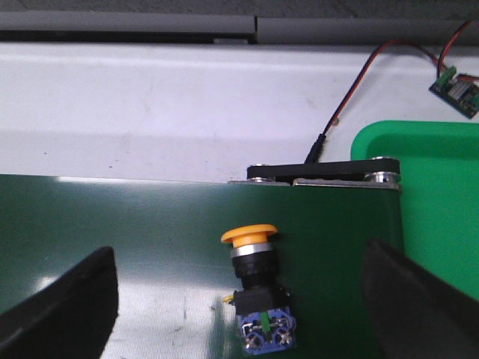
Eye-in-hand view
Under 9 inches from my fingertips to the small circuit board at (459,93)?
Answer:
No.
